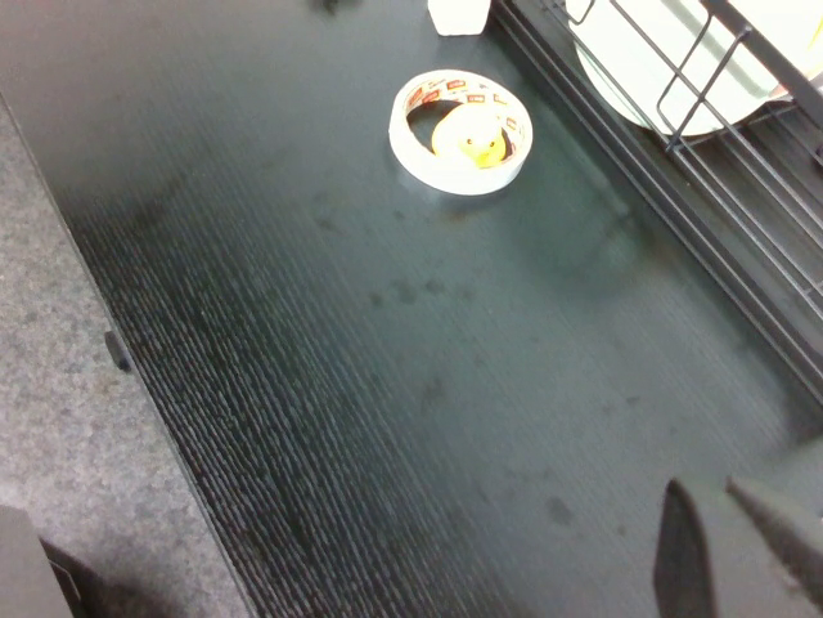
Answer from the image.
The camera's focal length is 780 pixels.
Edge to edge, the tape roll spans 3.6 inches.
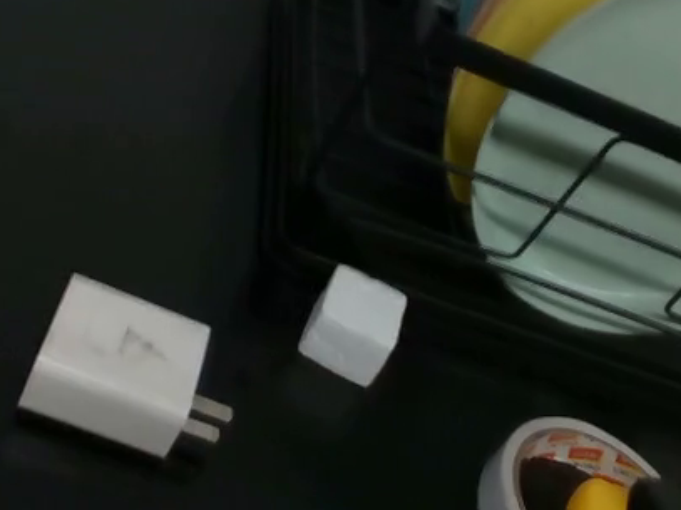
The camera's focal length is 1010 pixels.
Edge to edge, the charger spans 2.8 inches.
